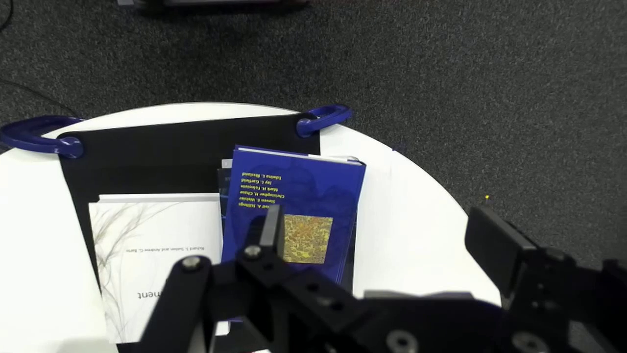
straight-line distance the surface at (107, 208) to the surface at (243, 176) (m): 0.201
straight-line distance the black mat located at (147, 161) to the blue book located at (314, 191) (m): 0.250
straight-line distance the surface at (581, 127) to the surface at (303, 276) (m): 1.839
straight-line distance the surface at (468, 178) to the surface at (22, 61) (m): 1.663
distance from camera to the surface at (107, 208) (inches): 18.3
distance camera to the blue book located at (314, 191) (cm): 46.4
